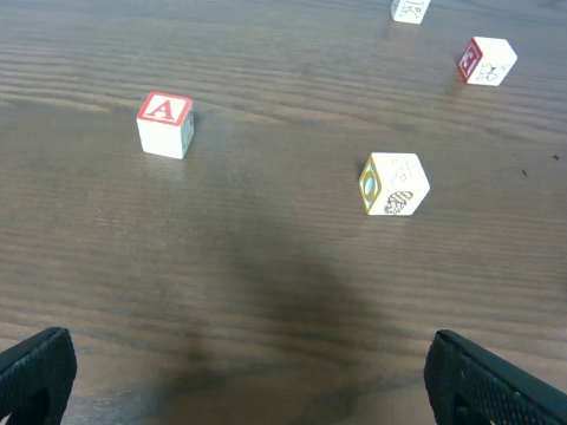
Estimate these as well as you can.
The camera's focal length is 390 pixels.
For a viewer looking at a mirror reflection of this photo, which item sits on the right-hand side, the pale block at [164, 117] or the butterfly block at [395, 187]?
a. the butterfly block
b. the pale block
b

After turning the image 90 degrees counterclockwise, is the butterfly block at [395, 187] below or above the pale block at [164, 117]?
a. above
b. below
a

